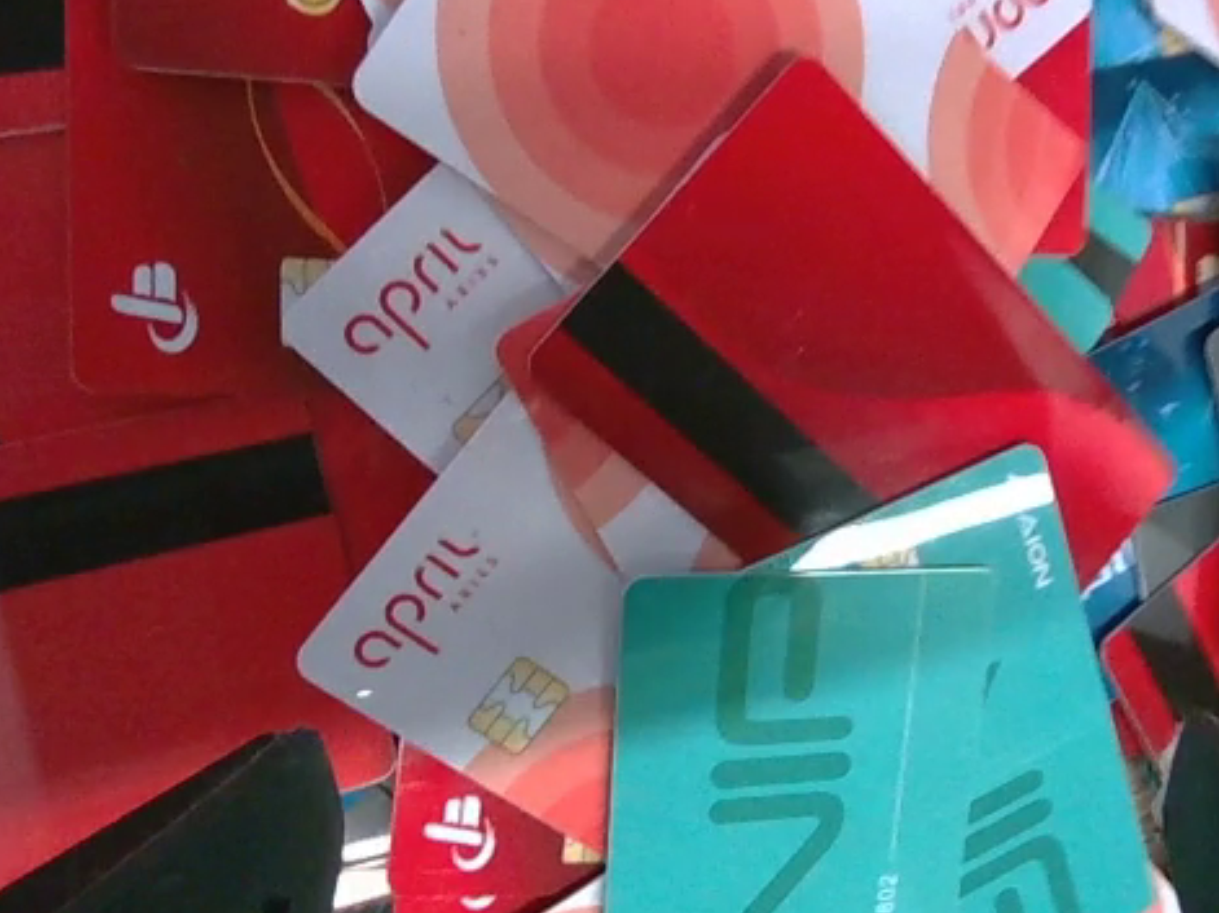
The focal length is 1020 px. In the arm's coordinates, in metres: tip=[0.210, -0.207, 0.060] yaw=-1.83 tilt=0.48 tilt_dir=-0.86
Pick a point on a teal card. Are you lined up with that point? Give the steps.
Teal card: pixel (798, 712)
Where the gripper would land: (669, 669)
Error right in the image ≈ 0.018 m
Error up in the image ≈ -0.008 m
Image right, in the arm's axes = (cos(yaw), sin(yaw)) = (cos(-1.83), sin(-1.83)) = (-0.256, -0.967)
Image up, in the arm's axes = (-sin(yaw), cos(yaw)) = (0.967, -0.256)
Move = error right × image right + error up × image up = 0.018 × (-0.256, -0.967) + (-0.008) × (0.967, -0.256) = (-0.012, -0.015) m
New position = tip + move = (0.210, -0.207) + (-0.012, -0.015) = (0.198, -0.222) m
Distance to move = √((-0.012)² + (-0.015)²) = 0.019 m
Lined up (within 0.02 m)? 0.019 < 0.02, so yes
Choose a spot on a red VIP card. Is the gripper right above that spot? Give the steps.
Red VIP card: pixel (793, 358)
Where the gripper would land: (669, 669)
Error right in the image ≈ 0.017 m
Error up in the image ≈ 0.041 m
Image right, in the arm's axes = (cos(yaw), sin(yaw)) = (cos(-1.83), sin(-1.83)) = (-0.256, -0.967)
Image up, in the arm's axes = (-sin(yaw), cos(yaw)) = (0.967, -0.256)
Move = error right × image right + error up × image up = 0.017 × (-0.256, -0.967) + 0.041 × (0.967, -0.256) = (0.035, -0.027) m
New position = tip + move = (0.210, -0.207) + (0.035, -0.027) = (0.245, -0.234) m
Distance to move = √(0.035² + (-0.027)²) = 0.044 m
Lined up (within 0.02 m)? 0.044 ≥ 0.02, so no
